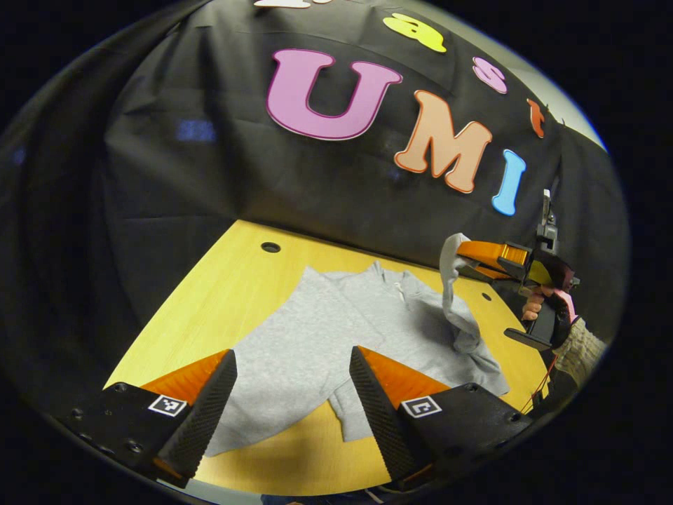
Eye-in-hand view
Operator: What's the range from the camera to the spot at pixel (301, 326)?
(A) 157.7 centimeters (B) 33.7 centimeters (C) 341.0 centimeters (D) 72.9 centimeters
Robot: B
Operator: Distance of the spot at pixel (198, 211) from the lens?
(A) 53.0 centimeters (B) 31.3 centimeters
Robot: A
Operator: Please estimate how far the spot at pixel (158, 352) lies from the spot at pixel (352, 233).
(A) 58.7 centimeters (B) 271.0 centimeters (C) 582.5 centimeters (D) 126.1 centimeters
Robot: A
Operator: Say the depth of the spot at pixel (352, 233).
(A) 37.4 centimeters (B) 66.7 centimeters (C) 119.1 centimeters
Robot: B
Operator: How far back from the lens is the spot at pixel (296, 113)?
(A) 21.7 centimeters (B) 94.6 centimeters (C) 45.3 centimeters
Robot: C
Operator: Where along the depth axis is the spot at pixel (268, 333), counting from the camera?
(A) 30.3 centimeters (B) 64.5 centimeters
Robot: A
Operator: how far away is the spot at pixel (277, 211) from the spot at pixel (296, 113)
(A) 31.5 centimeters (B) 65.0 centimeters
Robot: A
